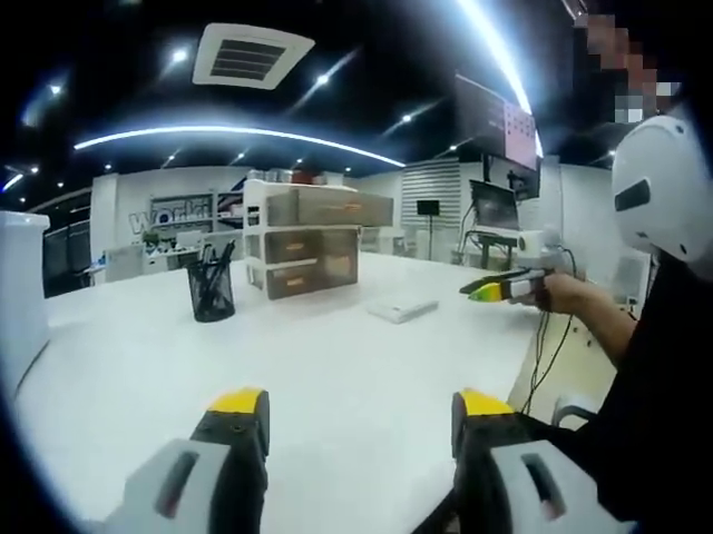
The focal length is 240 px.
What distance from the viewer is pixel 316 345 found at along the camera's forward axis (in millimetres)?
286

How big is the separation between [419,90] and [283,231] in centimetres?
330.8

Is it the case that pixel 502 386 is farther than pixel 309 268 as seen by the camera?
No

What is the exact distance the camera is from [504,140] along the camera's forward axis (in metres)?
0.792

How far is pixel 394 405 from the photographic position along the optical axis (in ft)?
0.590

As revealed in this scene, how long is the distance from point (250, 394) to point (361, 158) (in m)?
5.776

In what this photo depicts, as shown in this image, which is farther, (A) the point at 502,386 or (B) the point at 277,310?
(B) the point at 277,310

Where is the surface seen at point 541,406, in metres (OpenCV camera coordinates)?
(1.155, 0.795, 1.004)

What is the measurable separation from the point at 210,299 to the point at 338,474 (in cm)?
33.7

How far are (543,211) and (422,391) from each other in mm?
4820

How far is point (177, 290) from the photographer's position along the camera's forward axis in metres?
0.513

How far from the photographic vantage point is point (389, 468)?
11.5 centimetres

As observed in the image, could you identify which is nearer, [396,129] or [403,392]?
[403,392]

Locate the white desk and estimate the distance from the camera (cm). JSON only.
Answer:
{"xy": [335, 367], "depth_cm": 23.9}

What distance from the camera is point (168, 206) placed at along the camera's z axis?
3.479 meters

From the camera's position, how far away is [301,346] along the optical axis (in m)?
0.281

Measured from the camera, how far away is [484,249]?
1005mm

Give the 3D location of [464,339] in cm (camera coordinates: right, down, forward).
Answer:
(14.0, 7.9, 29.2)
